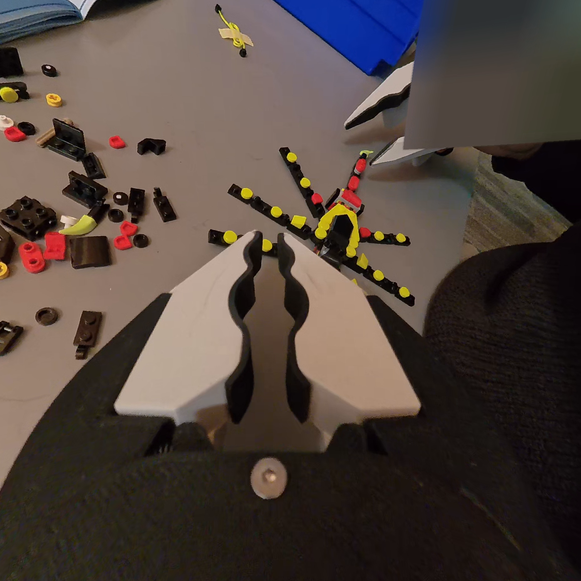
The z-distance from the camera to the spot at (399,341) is 83 millimetres.
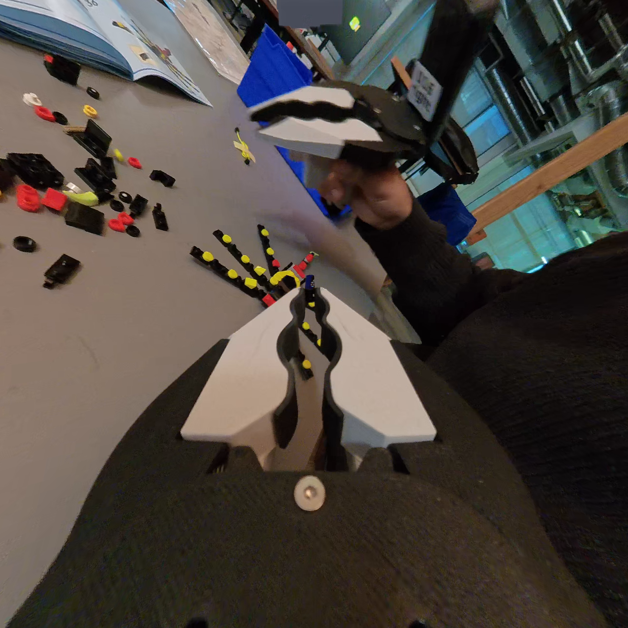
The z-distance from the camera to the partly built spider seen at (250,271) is 253 millimetres.
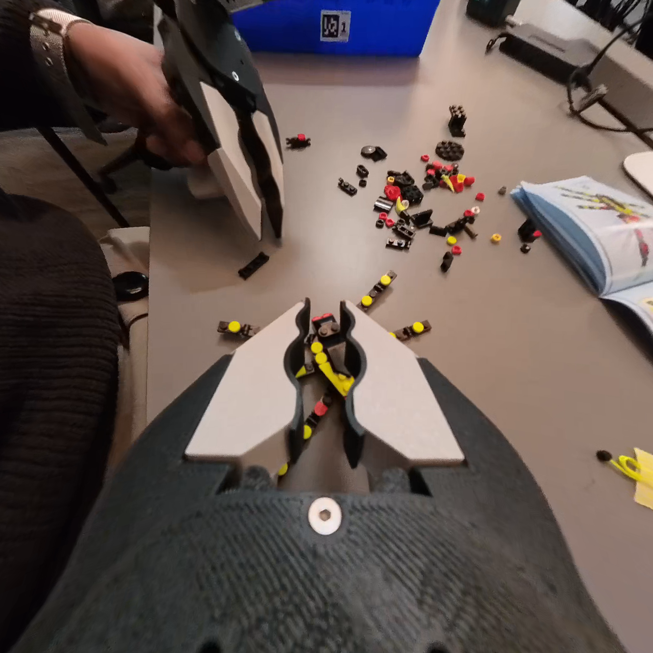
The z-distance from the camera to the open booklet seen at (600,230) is 237 millimetres.
